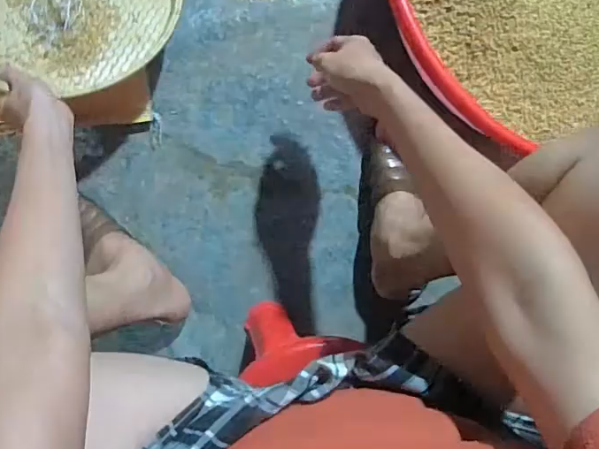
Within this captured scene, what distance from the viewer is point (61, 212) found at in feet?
1.26

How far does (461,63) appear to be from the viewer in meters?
0.63

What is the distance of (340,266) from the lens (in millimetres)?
672

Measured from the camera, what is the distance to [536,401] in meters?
0.26

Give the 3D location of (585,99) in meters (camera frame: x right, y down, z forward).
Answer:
(0.403, -0.181, 0.679)

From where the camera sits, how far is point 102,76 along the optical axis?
541mm

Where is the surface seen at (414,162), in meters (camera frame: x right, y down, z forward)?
(0.083, -0.045, 0.387)

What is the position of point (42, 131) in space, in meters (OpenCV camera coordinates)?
(-0.221, -0.083, 0.429)

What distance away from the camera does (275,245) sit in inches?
26.27

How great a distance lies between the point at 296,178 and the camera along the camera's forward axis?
67.2 cm

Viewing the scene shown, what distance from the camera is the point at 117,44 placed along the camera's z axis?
554mm

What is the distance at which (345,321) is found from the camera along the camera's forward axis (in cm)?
66.8
